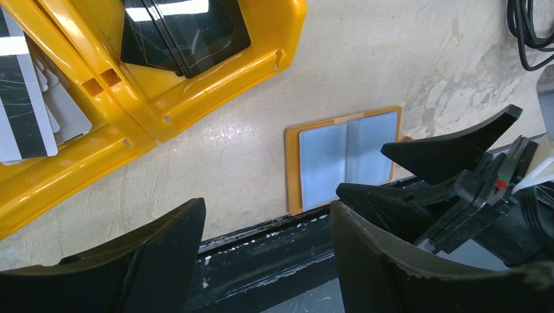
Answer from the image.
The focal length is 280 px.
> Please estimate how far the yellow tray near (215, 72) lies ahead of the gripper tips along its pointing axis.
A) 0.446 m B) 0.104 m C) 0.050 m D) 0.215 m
B) 0.104 m
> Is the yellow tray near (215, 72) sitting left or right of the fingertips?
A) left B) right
A) left
